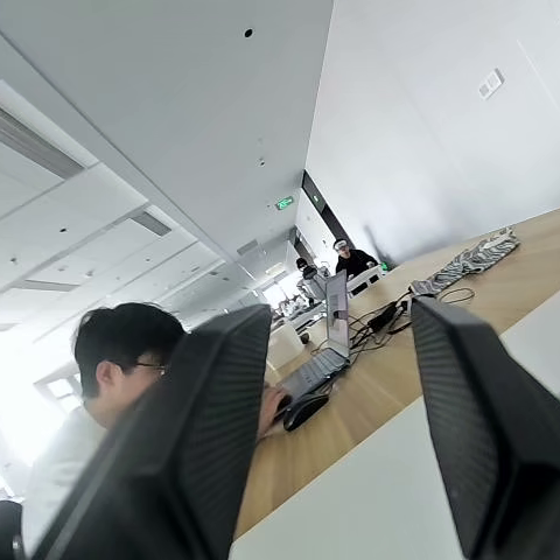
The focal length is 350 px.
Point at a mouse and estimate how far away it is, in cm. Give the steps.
Position in the image: (308, 405)
Endpoints: (283, 426), (320, 394)
Apparent span = √((320 − 283)² + (426 − 394)²) = 49 px
Actual span ≈ 10.8 cm
Distance = focal length × actual span / apparent span = 350 × 10.8 / 49 = 77.1 cm
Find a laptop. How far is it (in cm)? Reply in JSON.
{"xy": [329, 362], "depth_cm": 97.7}
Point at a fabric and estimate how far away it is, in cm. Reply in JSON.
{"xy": [477, 259], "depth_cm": 100.7}
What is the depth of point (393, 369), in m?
0.722
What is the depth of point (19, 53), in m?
1.283
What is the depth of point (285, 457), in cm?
68.1
